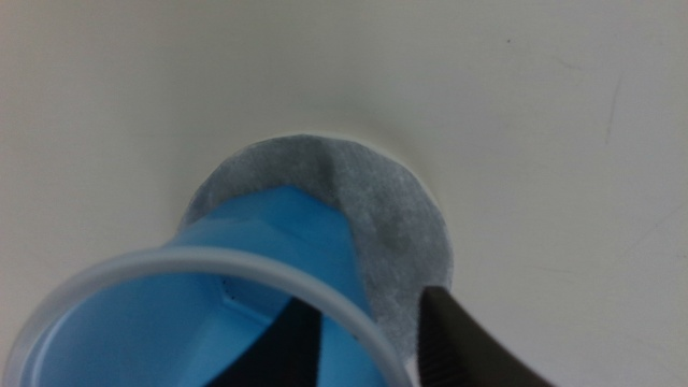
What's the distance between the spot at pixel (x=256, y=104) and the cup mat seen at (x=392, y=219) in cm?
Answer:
about 5.8 cm
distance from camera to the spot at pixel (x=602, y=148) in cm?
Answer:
about 15.5 cm
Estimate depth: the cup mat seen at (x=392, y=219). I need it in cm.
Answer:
about 16.2 cm
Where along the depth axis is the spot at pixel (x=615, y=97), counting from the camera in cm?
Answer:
about 15.0 cm
